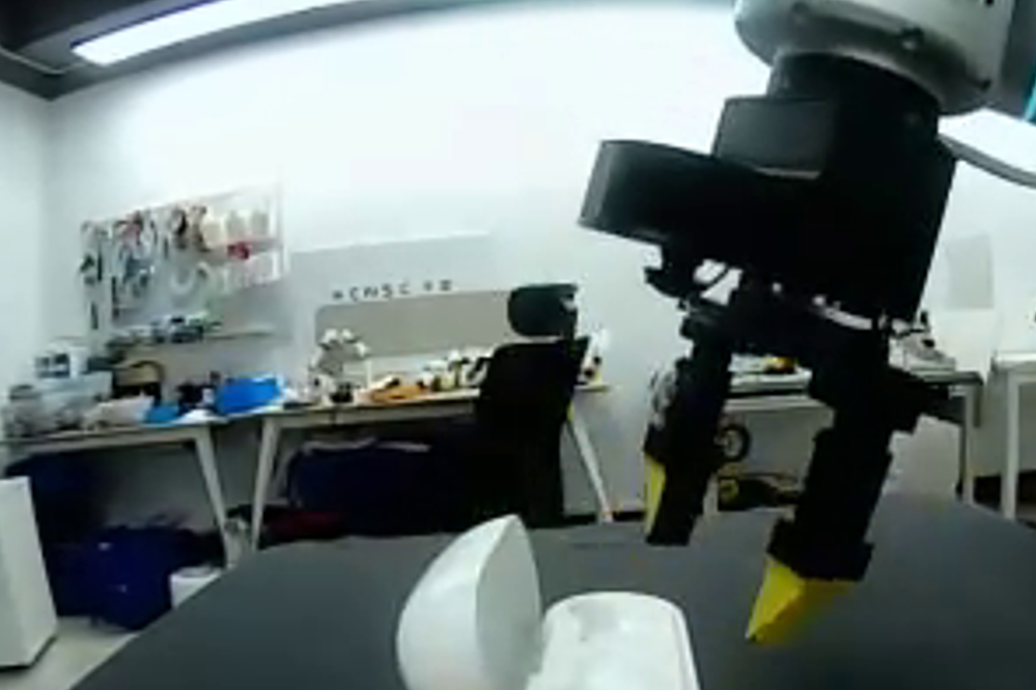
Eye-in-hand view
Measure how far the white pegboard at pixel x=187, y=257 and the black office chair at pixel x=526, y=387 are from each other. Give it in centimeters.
205 cm
